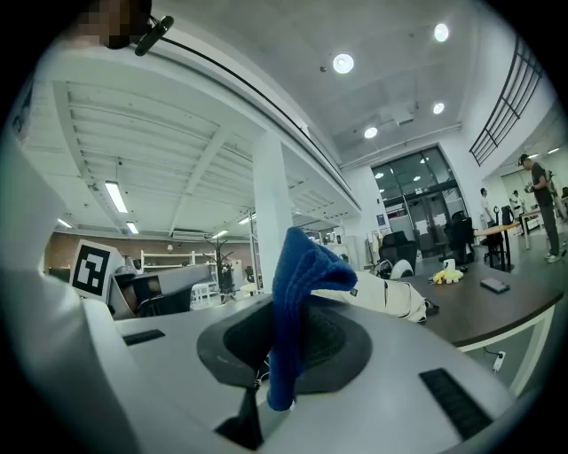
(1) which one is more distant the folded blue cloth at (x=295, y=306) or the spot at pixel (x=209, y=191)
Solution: the spot at pixel (x=209, y=191)
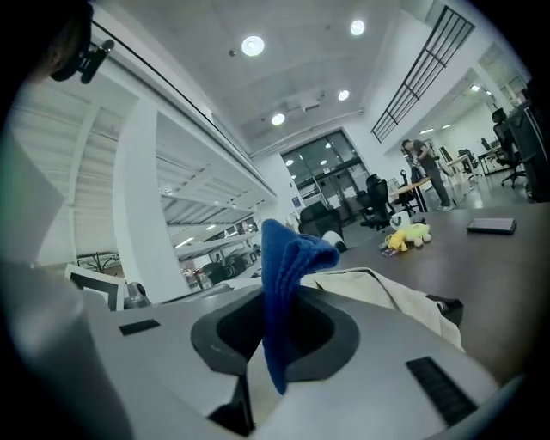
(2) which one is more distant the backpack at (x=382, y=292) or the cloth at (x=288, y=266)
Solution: the backpack
